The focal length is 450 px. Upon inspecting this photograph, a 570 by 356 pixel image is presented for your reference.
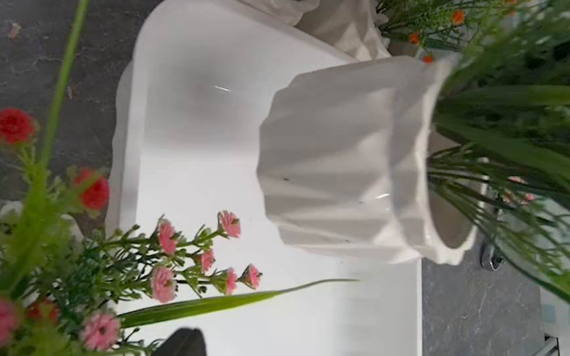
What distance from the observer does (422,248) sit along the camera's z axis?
167 mm

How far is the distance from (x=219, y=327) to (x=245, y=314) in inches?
1.06

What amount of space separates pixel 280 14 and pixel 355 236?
0.504 ft

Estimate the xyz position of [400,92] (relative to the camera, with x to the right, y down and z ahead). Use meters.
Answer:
(0.041, -0.028, 0.165)

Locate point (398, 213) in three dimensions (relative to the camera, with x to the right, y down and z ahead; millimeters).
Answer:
(41, 13, 164)

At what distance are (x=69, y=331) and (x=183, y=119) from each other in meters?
0.180

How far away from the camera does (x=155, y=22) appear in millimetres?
221

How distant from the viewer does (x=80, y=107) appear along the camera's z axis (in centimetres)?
25.9

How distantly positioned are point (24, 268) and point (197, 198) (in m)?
0.169

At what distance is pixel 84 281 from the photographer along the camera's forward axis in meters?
0.133

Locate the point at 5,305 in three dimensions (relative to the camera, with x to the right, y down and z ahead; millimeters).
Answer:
(-74, 32, 114)

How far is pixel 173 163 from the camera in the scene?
281 mm

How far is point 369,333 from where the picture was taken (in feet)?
1.169

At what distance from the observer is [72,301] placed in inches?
5.07

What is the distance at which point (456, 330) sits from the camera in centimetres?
52.2

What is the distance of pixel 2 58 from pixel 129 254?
154 millimetres

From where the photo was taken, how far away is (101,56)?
27.1cm
